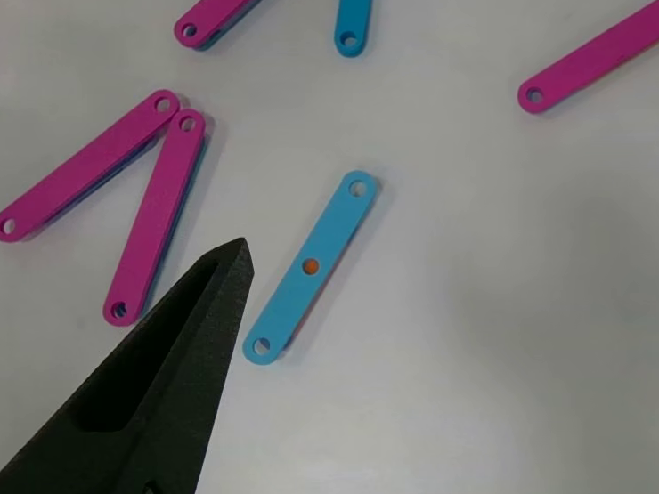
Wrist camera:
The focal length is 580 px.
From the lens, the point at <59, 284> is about 36.4cm away.
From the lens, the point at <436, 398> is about 30.3cm away.
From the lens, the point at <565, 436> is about 28.4cm away.
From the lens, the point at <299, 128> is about 35.3cm away.
